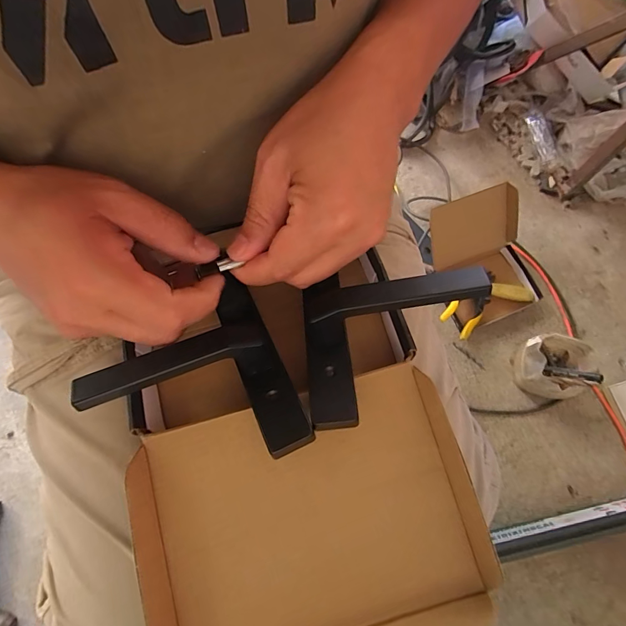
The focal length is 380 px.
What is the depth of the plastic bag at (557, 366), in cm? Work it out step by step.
Edge pixels: (513, 375), (603, 375)
True size ≈ 18.2 cm
Apparent size = 603 - 513 = 90 px
Distance from the camera = focal length * true size / apparent size = 380 * 18.2 / 90 = 76.8 cm
